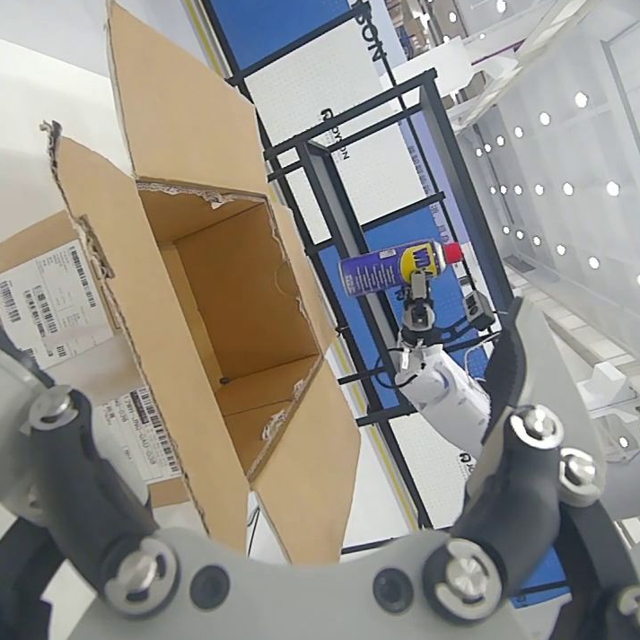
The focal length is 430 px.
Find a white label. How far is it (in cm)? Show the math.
Pixel: (47, 302)
Endpoints: (31, 260), (73, 354)
Size in pixels = sqrt((73 - 31)^2 + (354 - 260)^2) = 103 px
Actual size ≈ 7.7 cm
Distance = focal length * actual size / size in pixels = 430 * 7.7 / 103 = 32.1 cm
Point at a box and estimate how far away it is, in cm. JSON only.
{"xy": [203, 272], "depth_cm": 61.8}
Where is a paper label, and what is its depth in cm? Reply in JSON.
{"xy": [135, 424], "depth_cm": 28.2}
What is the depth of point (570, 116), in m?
5.215
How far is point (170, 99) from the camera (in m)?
0.347
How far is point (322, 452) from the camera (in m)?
0.435
